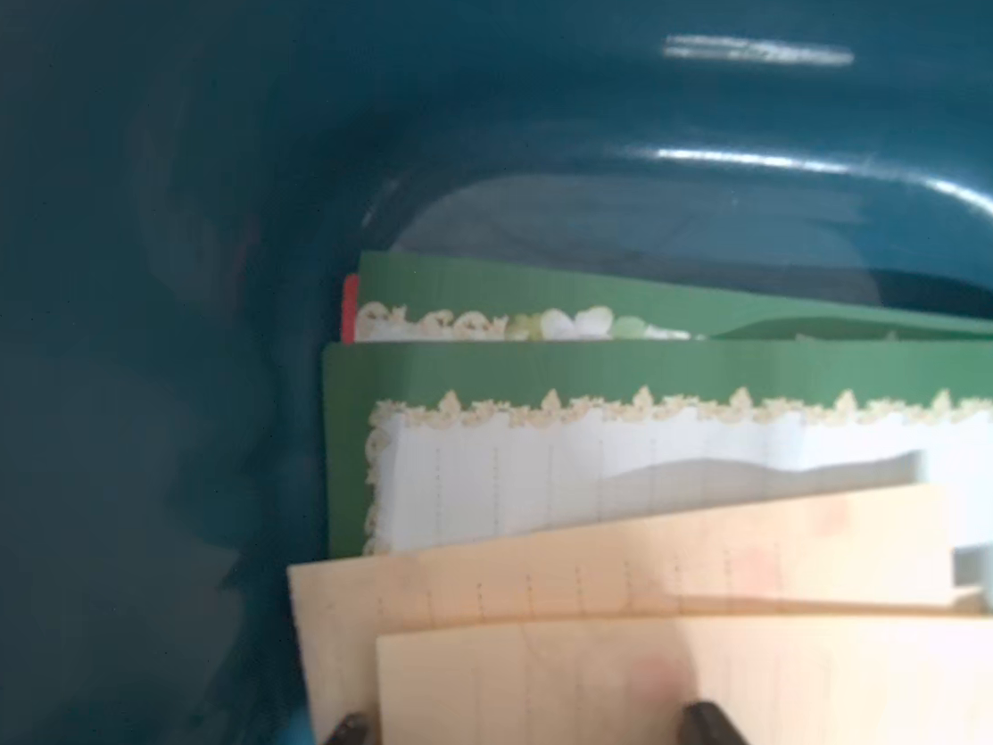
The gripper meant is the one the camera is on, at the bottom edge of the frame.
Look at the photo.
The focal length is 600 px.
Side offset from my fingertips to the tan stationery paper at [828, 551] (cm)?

4.6 cm right

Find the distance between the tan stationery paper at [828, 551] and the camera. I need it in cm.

9.3 cm

